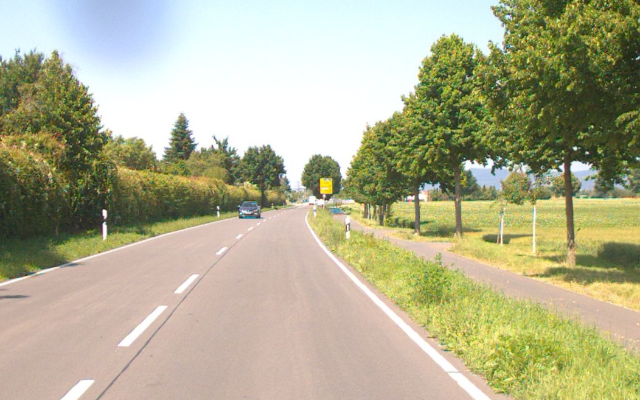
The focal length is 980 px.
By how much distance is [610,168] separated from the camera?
31954 millimetres

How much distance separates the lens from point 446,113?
54025 millimetres

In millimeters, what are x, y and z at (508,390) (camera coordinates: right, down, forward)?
(1568, 1504, 8202)

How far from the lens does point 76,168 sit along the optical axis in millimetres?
38043

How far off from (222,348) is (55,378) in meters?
2.24

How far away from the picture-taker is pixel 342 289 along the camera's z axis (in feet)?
57.7

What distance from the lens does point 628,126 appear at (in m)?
24.4

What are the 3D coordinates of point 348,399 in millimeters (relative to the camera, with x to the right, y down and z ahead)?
(227, 1509, 7816)

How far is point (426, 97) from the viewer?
55.5 metres

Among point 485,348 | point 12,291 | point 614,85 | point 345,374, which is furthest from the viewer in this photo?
point 614,85

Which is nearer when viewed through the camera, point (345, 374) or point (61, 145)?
point (345, 374)

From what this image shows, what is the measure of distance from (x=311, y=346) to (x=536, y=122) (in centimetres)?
1683

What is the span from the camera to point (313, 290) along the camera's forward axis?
56.2 ft

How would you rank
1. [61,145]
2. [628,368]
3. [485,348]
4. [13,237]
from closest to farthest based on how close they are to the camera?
[628,368]
[485,348]
[13,237]
[61,145]

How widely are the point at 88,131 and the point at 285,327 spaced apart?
27.0 m

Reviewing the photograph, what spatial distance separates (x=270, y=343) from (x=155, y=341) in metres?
1.27

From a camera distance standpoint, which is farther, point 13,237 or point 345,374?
point 13,237

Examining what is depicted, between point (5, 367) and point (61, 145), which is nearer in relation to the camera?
point (5, 367)

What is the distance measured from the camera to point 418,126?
2139 inches

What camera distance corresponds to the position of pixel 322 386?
8.30 meters

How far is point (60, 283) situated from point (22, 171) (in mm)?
10321

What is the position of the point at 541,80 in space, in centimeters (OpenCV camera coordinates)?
(556, -287, 2484)

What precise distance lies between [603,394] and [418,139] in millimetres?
48504
